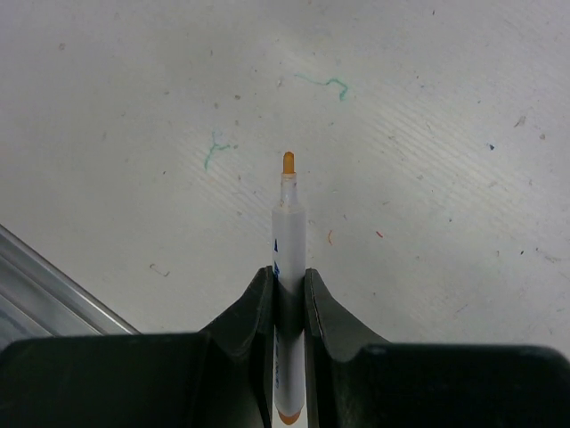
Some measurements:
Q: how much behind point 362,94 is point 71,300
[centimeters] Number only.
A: 6.0
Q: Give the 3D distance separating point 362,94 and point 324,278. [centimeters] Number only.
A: 12.0
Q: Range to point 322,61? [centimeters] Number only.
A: 21.5
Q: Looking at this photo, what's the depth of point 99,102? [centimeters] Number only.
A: 24.7
